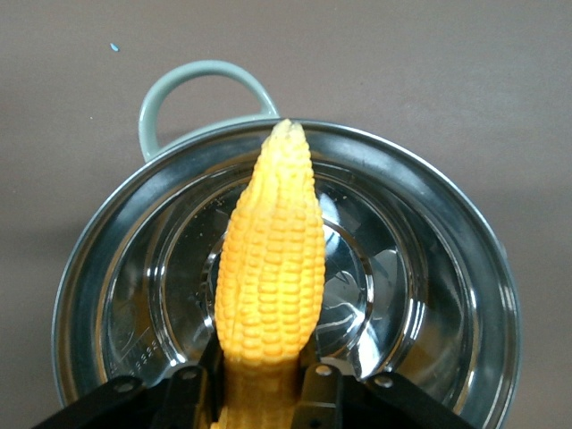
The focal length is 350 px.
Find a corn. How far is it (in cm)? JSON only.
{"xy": [273, 264], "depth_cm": 12.8}
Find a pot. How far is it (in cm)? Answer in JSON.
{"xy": [420, 306], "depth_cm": 24.2}
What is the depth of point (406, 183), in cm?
16.9
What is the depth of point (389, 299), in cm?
26.1
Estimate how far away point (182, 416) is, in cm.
8.8
